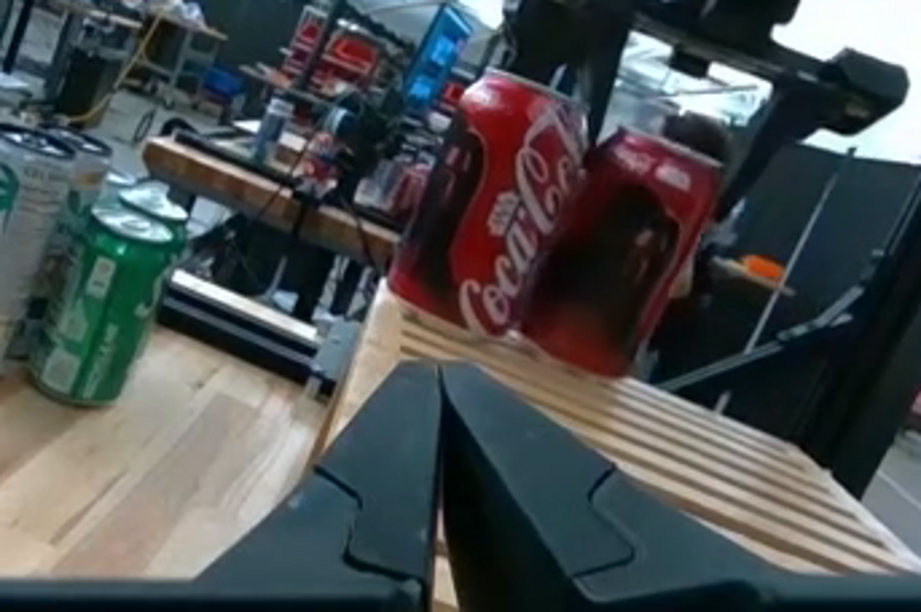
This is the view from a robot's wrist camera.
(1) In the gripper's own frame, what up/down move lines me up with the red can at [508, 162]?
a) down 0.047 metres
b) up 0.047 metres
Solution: a) down 0.047 metres
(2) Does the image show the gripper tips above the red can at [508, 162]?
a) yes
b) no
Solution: b) no
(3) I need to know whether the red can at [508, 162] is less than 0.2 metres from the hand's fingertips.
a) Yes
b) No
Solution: b) No
